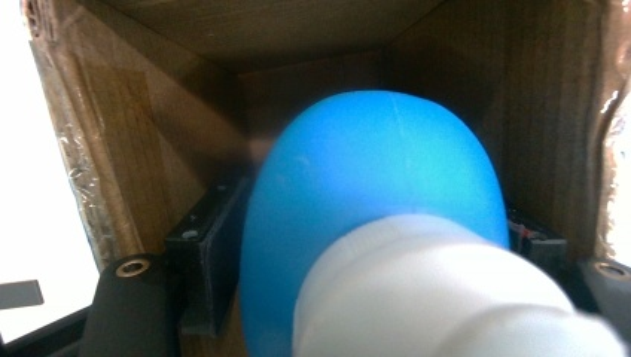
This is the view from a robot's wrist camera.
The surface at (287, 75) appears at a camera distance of 21.7 centimeters.
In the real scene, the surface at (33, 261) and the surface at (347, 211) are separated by 29.1 centimeters, point to point.
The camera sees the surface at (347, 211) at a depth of 7.5 centimeters.
